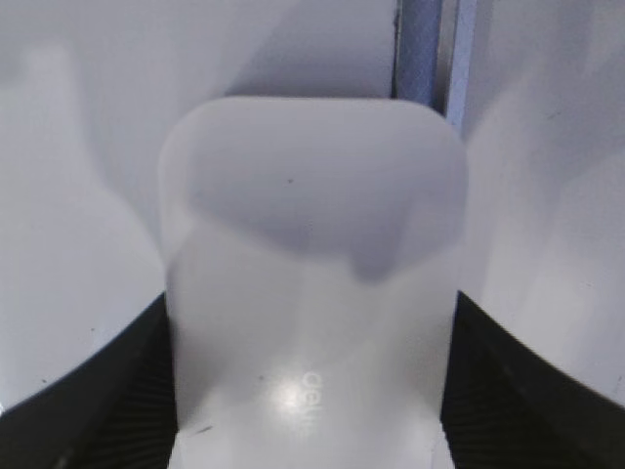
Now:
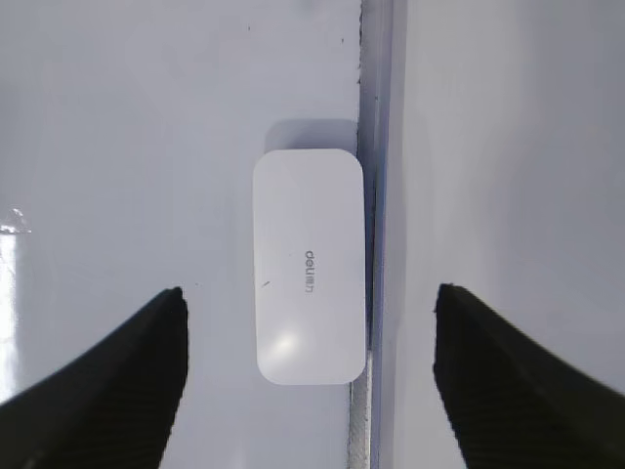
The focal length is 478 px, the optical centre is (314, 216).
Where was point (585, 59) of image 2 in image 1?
out of view
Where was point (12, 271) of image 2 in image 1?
out of view
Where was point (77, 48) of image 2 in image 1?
out of view
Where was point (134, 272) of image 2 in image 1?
out of view
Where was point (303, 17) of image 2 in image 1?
out of view
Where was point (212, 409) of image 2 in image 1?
out of view
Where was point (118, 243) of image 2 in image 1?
out of view
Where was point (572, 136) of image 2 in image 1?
out of view
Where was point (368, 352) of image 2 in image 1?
hidden
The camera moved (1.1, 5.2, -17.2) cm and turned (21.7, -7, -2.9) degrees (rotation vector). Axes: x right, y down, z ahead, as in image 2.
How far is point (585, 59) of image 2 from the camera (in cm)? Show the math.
In image 1: out of view, so can't triangulate
Estimated depth ~ 29.8 cm
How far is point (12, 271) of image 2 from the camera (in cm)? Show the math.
In image 1: out of view, so can't triangulate
Estimated depth ~ 29.4 cm
